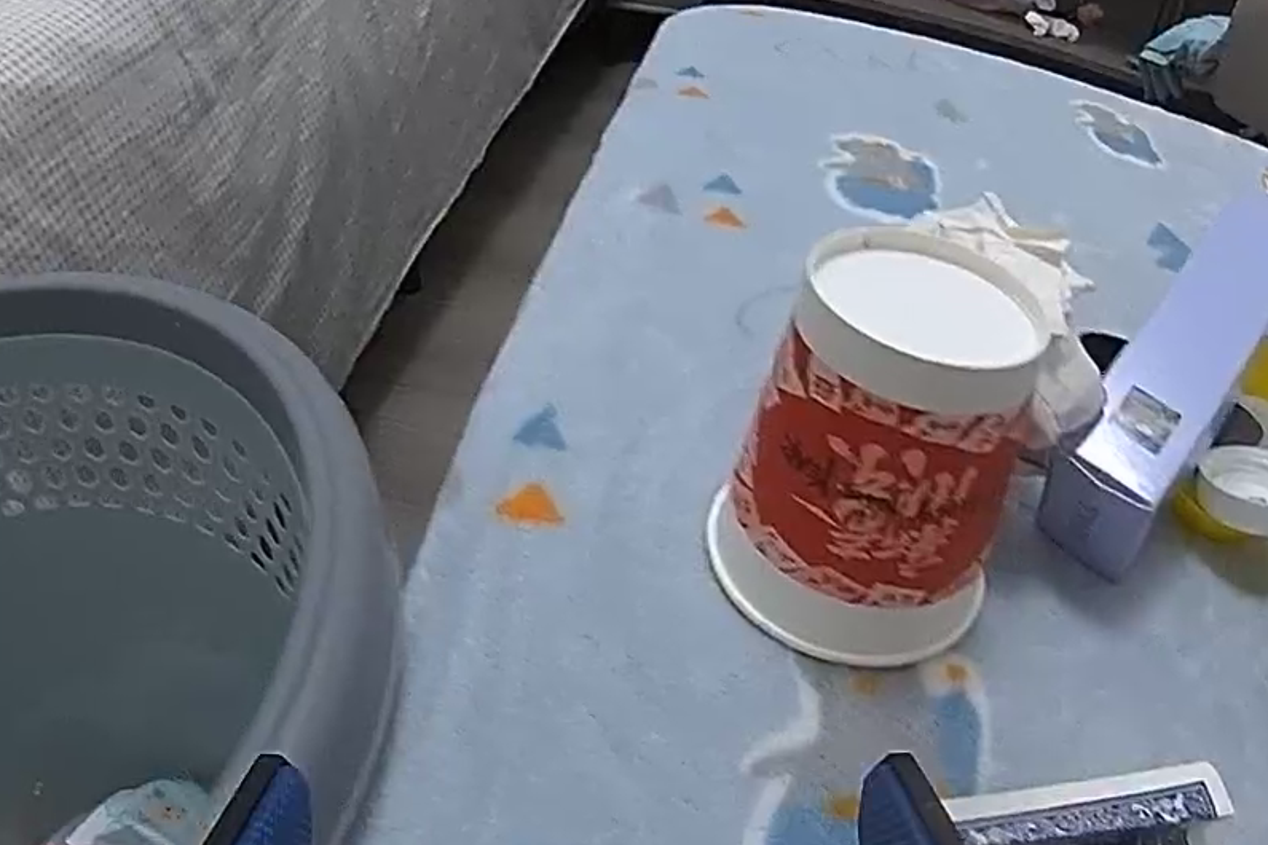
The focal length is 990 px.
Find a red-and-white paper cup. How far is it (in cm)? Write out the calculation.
Pixel: (858, 515)
Edge pixels: (758, 406), (1006, 489)
Apparent size = √((1006 − 758)² + (489 − 406)²) = 262 px
Actual size ≈ 5.6 cm
Distance = focal length × actual size / apparent size = 990 × 5.6 / 262 = 21.2 cm
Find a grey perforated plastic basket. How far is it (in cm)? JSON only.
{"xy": [34, 550], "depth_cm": 32.5}
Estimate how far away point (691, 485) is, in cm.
25.8
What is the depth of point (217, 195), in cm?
53.3
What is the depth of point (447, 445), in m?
0.883
